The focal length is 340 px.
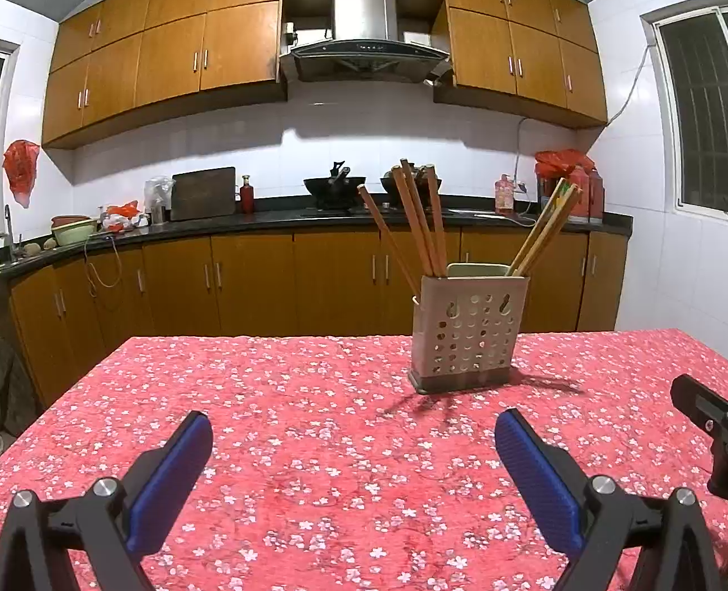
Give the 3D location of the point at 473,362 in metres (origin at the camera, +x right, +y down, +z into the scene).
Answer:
(0.134, 0.080, 0.397)

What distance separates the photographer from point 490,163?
6.577 feet

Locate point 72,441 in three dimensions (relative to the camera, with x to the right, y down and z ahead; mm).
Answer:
(-325, 155, 252)

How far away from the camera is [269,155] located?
1873 millimetres

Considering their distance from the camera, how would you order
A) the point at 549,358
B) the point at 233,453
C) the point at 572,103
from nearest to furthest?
the point at 233,453
the point at 549,358
the point at 572,103

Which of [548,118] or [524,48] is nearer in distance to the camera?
[524,48]

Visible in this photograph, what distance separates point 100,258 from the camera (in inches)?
53.63

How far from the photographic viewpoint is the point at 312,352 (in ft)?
1.63

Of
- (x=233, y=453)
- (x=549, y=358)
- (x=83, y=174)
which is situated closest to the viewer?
(x=233, y=453)

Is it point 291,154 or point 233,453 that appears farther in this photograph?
point 291,154

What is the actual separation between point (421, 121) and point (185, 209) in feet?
5.00

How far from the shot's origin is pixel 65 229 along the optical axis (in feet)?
4.90

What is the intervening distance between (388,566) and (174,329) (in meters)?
1.64

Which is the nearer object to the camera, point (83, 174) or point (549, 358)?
point (549, 358)

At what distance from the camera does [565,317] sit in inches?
67.43

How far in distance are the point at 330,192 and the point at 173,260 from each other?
0.81 meters

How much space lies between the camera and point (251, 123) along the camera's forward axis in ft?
5.94

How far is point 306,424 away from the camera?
33.5 centimetres

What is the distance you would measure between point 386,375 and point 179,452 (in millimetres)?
373

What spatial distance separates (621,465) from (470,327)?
23.4 cm

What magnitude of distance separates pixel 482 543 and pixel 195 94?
201.0 cm

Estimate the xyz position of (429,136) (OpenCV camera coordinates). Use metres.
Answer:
(0.406, -0.987, 1.934)

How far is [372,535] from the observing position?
0.20 m
